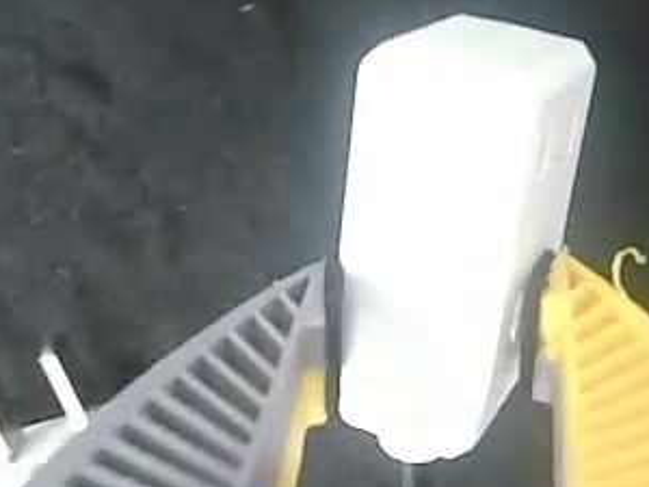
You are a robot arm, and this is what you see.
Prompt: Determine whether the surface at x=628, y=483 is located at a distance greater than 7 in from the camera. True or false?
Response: False

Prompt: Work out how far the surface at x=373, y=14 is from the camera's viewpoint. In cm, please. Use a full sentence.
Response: Seen from the camera, the surface at x=373, y=14 lies at a depth of 13.3 cm.

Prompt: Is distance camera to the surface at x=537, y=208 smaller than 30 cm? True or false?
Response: True

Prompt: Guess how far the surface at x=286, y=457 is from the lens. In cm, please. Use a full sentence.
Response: The estimated depth of the surface at x=286, y=457 from the camera is 10.6 cm.

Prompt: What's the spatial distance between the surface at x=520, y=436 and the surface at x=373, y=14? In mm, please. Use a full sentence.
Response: The direct distance between the surface at x=520, y=436 and the surface at x=373, y=14 works out to 66 mm.

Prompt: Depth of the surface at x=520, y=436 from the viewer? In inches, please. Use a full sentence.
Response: The distance between the lens and the surface at x=520, y=436 is 5.8 in.

